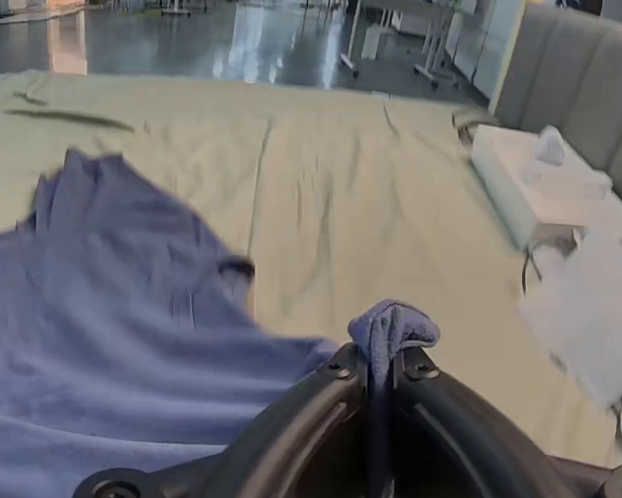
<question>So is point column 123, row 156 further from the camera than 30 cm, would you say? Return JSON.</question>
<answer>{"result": true}</answer>
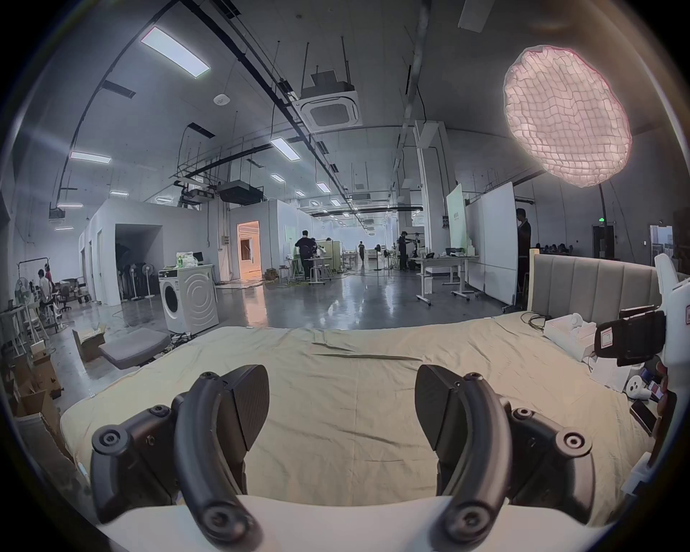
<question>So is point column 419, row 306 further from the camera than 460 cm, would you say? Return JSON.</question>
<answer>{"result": false}</answer>
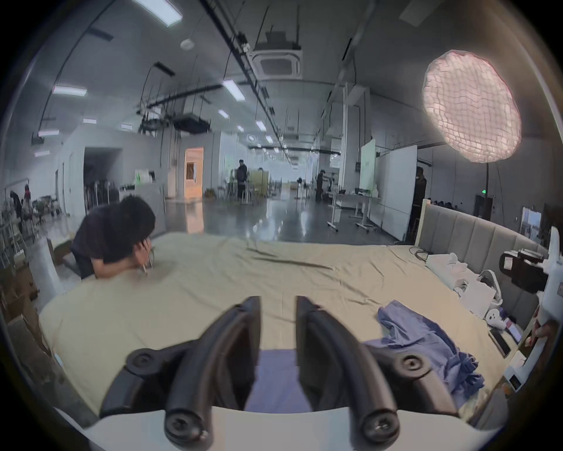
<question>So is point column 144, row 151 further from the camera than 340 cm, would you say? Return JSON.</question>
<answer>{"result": true}</answer>
